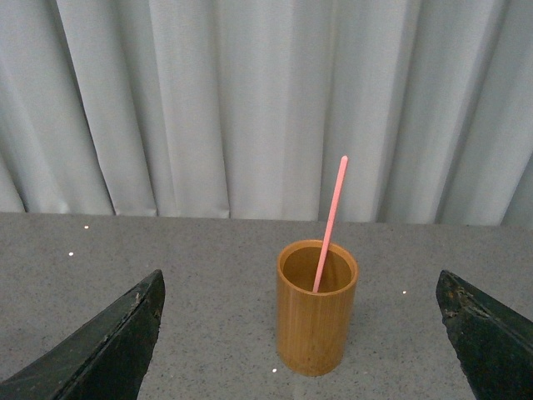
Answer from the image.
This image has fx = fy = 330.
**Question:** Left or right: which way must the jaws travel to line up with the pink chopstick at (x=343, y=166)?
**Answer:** right

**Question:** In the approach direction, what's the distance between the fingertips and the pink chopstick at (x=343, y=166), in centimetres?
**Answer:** 24.7

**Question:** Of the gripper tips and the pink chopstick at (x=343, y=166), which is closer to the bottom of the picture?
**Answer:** the gripper tips

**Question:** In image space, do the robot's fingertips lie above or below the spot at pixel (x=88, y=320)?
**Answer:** above

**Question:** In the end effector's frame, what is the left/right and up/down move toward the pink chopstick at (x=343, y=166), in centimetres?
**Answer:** 7.2 to the right; 7.1 down

